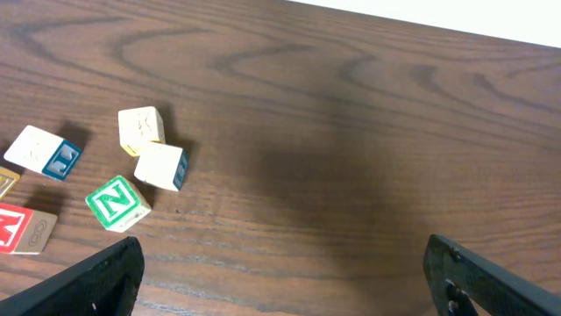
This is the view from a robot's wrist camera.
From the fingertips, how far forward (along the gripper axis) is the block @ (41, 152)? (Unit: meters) 0.124 meters.
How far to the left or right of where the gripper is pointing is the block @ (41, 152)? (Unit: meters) Left: 0.181 meters.
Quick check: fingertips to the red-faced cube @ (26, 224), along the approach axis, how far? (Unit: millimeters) 87 millimeters.
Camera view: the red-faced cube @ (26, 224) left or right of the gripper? Left.
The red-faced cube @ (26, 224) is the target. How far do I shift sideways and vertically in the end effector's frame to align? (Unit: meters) Left: 0.177 meters, down: 0.054 meters.
